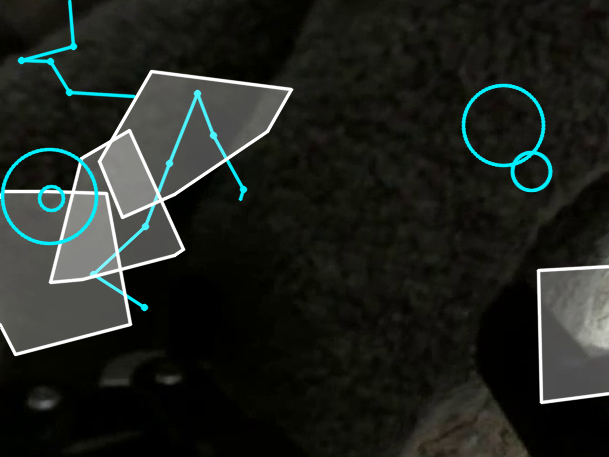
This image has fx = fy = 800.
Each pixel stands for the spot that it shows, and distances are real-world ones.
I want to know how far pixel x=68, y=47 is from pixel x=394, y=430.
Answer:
about 93 millimeters
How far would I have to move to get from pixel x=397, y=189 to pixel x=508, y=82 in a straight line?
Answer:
about 25 millimeters
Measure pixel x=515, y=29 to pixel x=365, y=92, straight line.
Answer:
about 26 millimeters
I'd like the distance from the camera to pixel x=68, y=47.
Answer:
about 142 millimeters
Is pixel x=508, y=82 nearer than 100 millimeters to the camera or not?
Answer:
no
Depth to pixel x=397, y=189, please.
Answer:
about 142 millimeters
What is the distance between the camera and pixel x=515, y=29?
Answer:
about 139 millimeters
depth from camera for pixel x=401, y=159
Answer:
about 142 millimeters
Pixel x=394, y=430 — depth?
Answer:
about 154 millimeters
